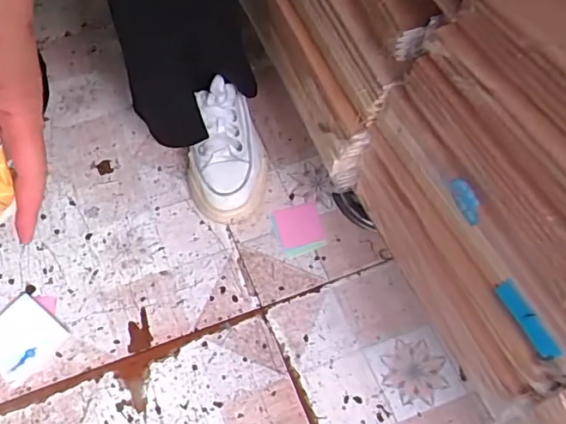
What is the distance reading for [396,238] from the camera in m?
0.54

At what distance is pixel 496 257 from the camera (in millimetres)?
416

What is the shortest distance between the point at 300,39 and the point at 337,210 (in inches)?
8.28

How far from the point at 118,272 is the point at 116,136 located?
7.88 inches

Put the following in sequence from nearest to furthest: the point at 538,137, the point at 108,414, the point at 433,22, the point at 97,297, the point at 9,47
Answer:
the point at 9,47
the point at 538,137
the point at 433,22
the point at 108,414
the point at 97,297

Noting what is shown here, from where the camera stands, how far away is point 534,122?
1.231 feet

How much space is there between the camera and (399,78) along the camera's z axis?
46.8 cm

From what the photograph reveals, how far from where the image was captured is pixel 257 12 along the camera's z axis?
640 millimetres

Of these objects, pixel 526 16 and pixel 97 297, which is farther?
pixel 97 297

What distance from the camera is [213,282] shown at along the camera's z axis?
620mm

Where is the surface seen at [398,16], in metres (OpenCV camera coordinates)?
(0.095, -0.163, 0.461)

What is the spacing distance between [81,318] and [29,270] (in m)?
0.09

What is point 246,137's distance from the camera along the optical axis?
656 mm

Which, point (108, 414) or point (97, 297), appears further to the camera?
point (97, 297)

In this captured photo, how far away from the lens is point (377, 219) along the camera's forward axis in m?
0.56

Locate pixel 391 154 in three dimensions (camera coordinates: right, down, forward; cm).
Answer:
(9.7, -5.1, 49.6)

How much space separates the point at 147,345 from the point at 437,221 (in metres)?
0.34

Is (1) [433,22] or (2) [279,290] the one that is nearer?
(1) [433,22]

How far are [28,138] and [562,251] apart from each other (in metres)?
0.34

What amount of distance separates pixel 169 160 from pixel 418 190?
344 millimetres

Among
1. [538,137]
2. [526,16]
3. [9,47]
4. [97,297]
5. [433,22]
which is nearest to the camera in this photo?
[9,47]

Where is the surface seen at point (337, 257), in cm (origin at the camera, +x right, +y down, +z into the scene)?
(6.4, 5.5, 64.4)

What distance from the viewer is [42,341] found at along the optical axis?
1.858 feet
